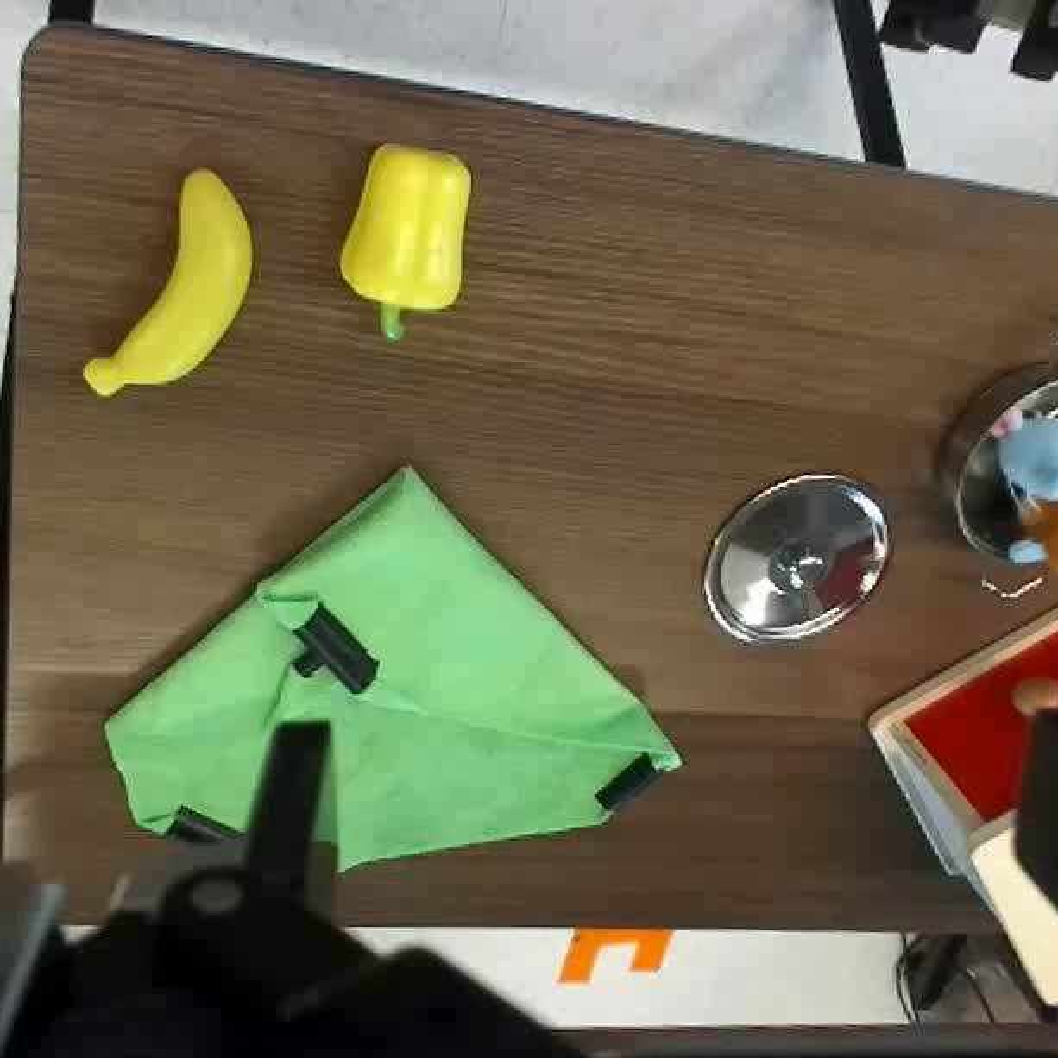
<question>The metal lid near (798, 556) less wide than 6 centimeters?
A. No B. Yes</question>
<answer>A</answer>
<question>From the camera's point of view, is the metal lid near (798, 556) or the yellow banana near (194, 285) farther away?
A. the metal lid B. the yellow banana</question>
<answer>A</answer>
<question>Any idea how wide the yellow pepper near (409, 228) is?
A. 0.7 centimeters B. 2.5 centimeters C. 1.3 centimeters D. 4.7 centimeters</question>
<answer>D</answer>
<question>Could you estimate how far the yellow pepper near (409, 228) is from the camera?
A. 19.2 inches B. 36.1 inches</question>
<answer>A</answer>
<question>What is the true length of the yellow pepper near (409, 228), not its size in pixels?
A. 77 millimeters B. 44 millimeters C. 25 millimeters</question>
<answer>A</answer>
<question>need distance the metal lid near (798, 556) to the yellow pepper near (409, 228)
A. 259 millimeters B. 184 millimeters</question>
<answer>A</answer>
